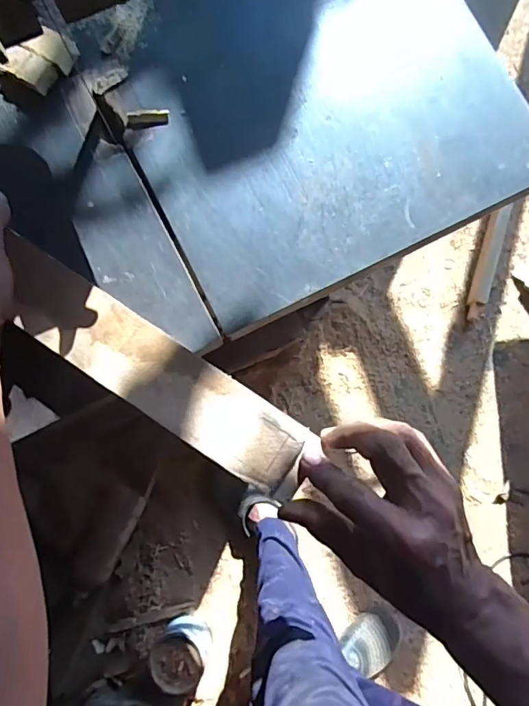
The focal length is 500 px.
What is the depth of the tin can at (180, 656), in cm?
103.2
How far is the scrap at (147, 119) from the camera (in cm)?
39.1
